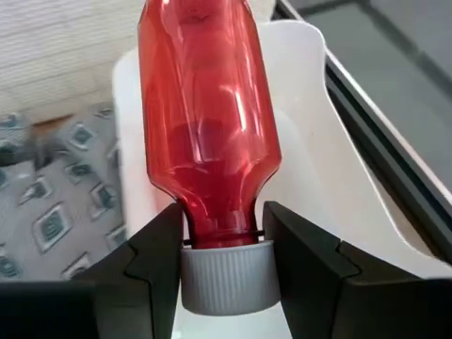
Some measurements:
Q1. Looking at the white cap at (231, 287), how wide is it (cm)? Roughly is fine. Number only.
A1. 2

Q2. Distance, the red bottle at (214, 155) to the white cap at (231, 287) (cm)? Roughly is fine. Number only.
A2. 4

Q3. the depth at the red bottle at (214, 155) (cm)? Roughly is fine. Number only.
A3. 9

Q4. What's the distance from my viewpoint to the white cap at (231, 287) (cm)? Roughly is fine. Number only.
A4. 8

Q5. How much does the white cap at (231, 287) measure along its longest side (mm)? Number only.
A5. 27

